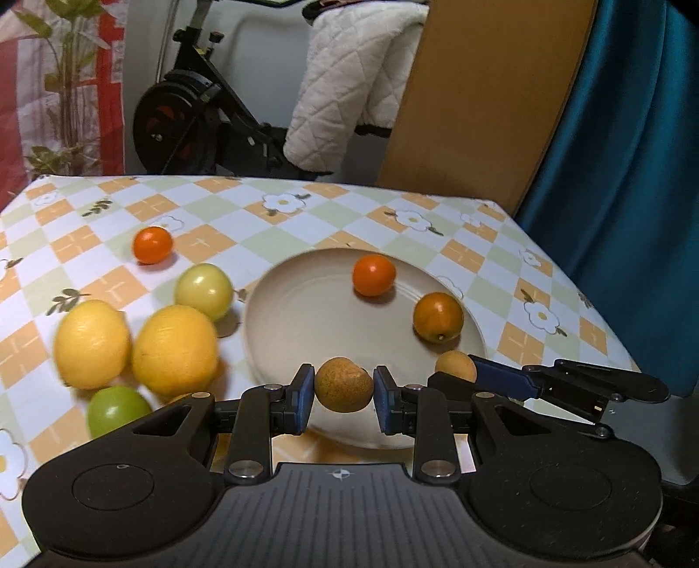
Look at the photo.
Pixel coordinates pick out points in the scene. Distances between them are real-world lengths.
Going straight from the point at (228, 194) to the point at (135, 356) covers 0.291 m.
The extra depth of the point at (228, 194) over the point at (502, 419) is 0.314 m.
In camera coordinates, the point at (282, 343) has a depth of 0.241 m.
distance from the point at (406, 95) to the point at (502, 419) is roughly 0.631 m
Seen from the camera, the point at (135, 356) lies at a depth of 0.163 m.
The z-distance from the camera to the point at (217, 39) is 0.783 m.
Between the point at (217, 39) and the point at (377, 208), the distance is 0.932 m.
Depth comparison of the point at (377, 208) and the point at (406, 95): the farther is the point at (406, 95).
